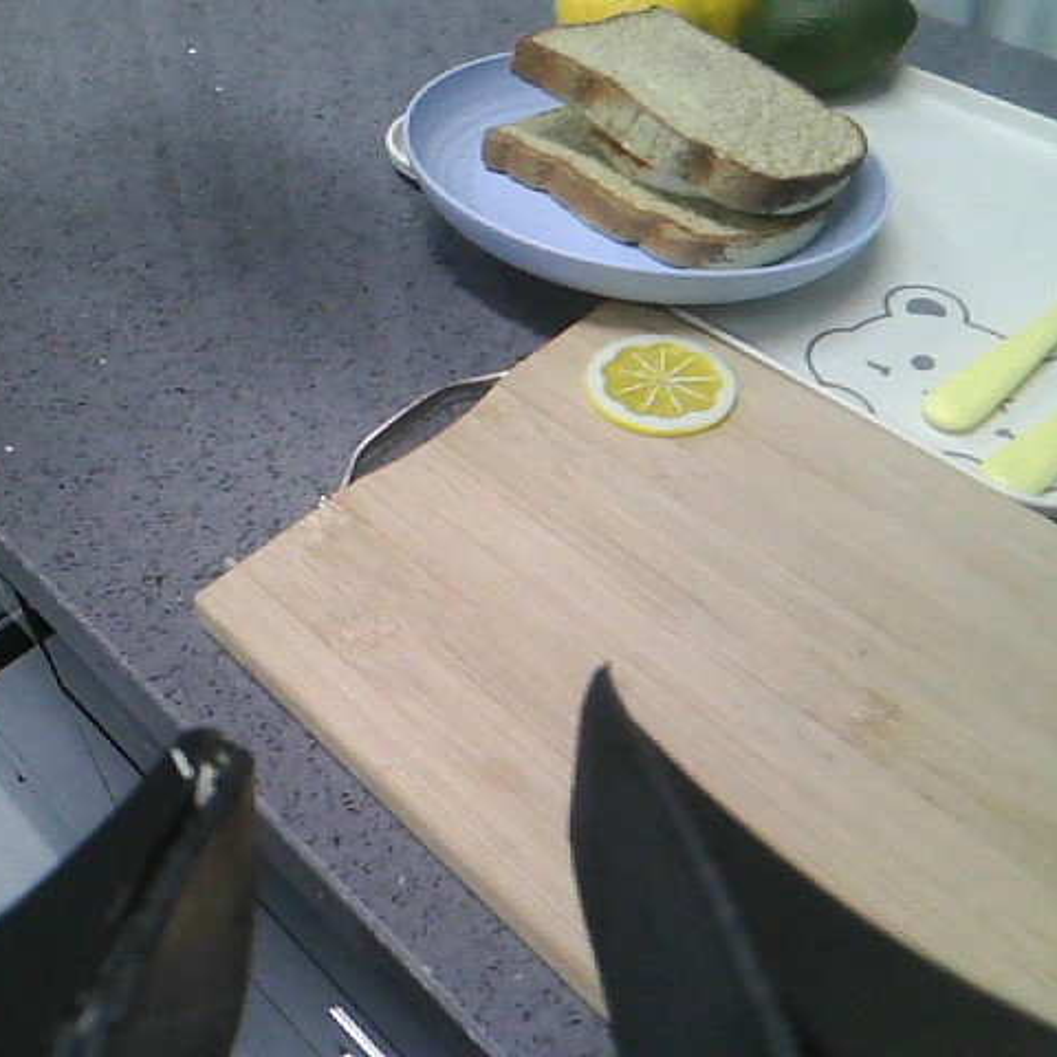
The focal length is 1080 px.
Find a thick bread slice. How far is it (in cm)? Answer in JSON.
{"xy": [551, 153], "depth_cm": 50.6}
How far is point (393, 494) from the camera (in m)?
0.398
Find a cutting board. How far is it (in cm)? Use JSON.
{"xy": [844, 628], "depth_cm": 35.5}
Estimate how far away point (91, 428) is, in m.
0.447
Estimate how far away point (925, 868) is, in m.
0.302
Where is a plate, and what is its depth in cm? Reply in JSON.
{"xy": [439, 126], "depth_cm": 53.3}
